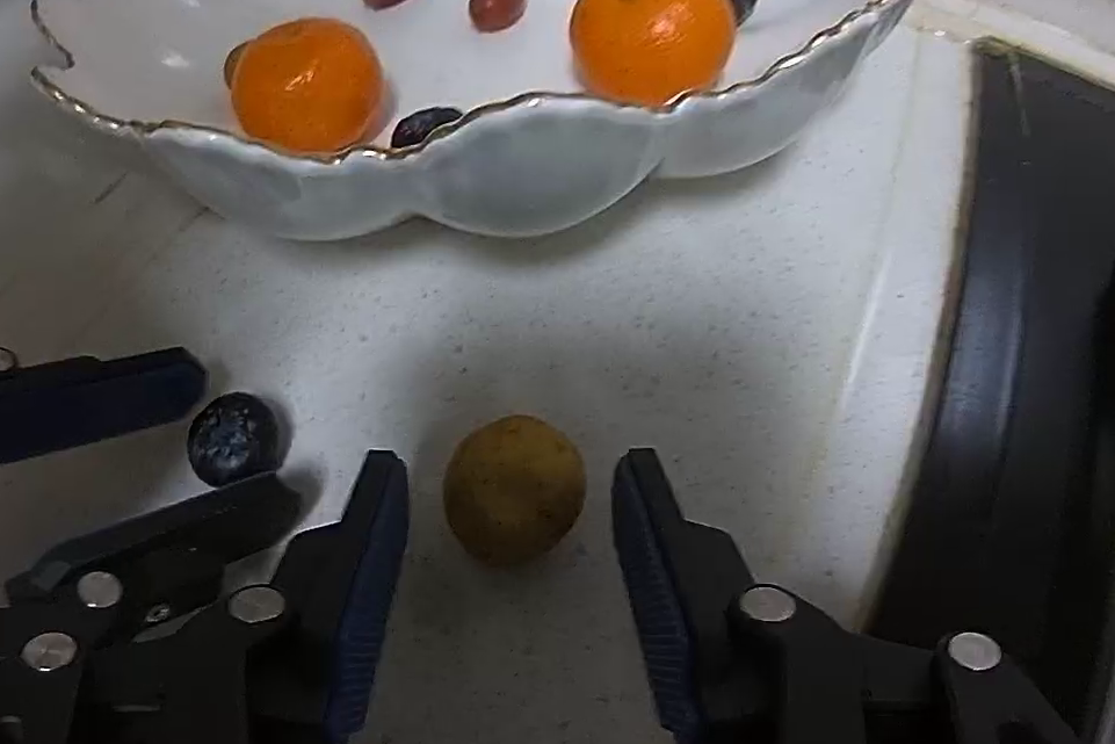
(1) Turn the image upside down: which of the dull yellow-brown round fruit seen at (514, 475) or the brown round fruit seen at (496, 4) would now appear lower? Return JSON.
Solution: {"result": "the brown round fruit"}
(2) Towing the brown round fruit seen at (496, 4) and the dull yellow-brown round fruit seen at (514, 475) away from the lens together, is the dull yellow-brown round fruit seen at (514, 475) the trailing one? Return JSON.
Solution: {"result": "yes"}
